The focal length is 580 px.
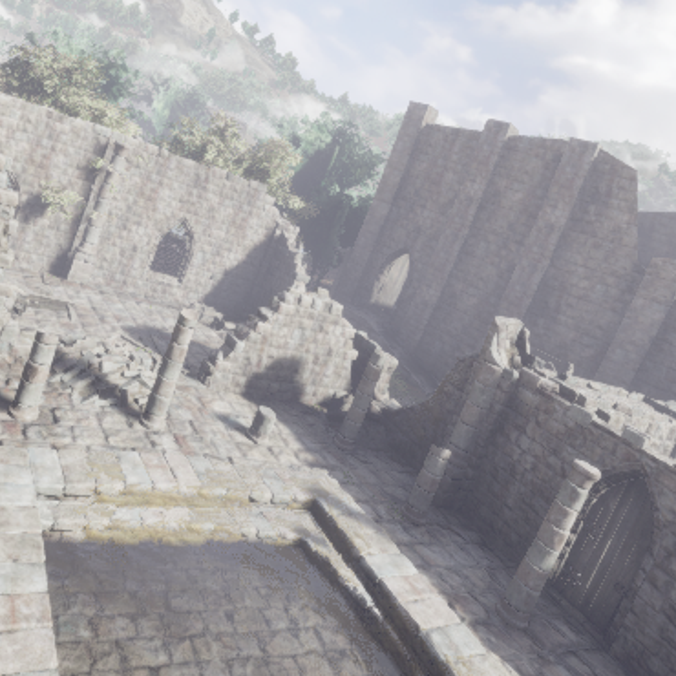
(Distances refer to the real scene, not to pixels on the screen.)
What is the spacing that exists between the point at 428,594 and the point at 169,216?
19281mm

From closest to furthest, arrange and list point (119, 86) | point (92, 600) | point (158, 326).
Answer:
point (92, 600)
point (158, 326)
point (119, 86)

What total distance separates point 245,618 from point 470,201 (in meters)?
24.8

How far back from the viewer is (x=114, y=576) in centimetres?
1106

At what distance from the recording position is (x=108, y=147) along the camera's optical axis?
23.1 m

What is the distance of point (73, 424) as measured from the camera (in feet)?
47.2

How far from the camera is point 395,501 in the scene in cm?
1840

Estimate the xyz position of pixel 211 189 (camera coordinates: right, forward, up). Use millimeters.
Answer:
(-6096, 26906, 7191)

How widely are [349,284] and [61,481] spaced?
25380mm

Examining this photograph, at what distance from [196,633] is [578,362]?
2272 cm

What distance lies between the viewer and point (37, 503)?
10.9m

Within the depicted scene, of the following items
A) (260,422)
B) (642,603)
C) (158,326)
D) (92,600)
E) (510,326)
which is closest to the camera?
(92,600)

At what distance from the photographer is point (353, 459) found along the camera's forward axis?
19.9 meters

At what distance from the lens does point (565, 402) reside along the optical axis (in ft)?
58.3

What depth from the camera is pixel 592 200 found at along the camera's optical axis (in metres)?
28.5

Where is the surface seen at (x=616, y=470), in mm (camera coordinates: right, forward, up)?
(6752, 16559, -3106)

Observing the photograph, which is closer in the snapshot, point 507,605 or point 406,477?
point 507,605

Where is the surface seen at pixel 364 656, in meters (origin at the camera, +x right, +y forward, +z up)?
(0.37, 12.29, -5.89)

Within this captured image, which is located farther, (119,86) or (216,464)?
(119,86)

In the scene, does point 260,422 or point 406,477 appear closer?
point 260,422

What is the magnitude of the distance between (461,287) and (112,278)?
1785 centimetres

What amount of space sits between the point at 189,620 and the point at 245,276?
20.9m

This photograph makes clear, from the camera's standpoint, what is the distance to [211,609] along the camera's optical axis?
37.7 ft
